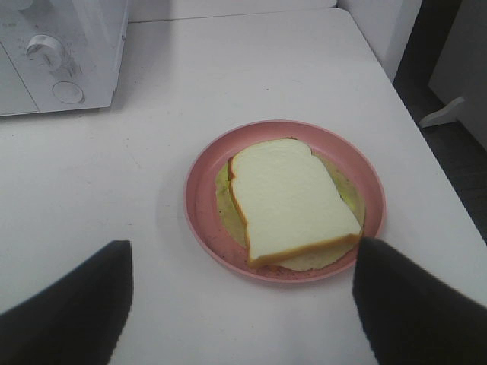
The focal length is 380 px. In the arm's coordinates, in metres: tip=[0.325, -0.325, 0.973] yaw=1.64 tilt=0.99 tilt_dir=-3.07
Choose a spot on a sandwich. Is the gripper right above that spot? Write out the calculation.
Sandwich: pixel (293, 202)
Spot straight below the gripper: below the picture
Gap right in the picture: about 0.053 m
Gap up in the picture: about 0.143 m
Picture right, in the arm's axes = (cos(yaw), sin(yaw)) = (cos(1.64), sin(1.64)) = (-0.069, 0.998)
Picture up, in the arm's axes = (-sin(yaw), cos(yaw)) = (-0.998, -0.069)
Move = gap right * picture right + gap up * picture up = 0.053 * (-0.069, 0.998) + 0.143 * (-0.998, -0.069) = (-0.146, 0.043) m
Target = tip + move = (0.325, -0.325) + (-0.146, 0.043) = (0.179, -0.282) m
Distance to move = sqrt((-0.146)^2 + 0.043^2) = 0.152 m
Lined up (within 0.02 m)? 0.152 >= 0.02, so no
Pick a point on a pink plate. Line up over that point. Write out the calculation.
Pink plate: pixel (204, 216)
Spot straight below the gripper: below the picture
Gap right in the picture: about -0.038 m
Gap up in the picture: about 0.151 m
Picture right, in the arm's axes = (cos(yaw), sin(yaw)) = (cos(1.64), sin(1.64)) = (-0.069, 0.998)
Picture up, in the arm's axes = (-sin(yaw), cos(yaw)) = (-0.998, -0.069)
Move = gap right * picture right + gap up * picture up = -0.038 * (-0.069, 0.998) + 0.151 * (-0.998, -0.069) = (-0.148, -0.048) m
Target = tip + move = (0.325, -0.325) + (-0.148, -0.048) = (0.177, -0.373) m
Distance to move = sqrt((-0.148)^2 + (-0.048)^2) = 0.156 m
Lined up to begin with (within 0.02 m)? 0.156 >= 0.02, so no
